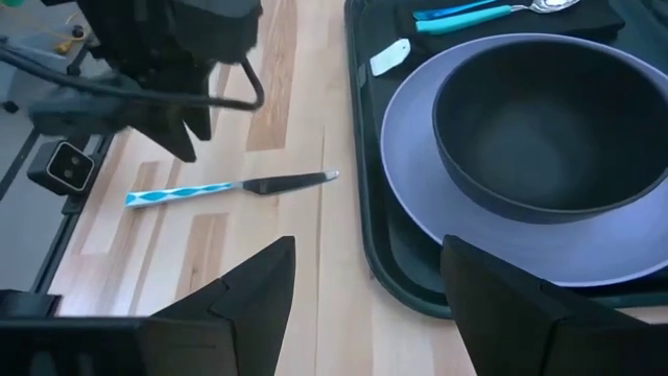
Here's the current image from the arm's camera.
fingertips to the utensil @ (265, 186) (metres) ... 0.253
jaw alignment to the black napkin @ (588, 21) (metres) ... right 0.272 / up 0.100
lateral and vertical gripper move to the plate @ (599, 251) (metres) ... right 0.184 / down 0.074
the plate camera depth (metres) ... 0.249
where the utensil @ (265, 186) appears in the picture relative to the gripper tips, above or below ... above
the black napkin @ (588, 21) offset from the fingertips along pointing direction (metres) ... 0.326
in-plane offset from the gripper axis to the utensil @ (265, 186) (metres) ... left 0.082 / down 0.062
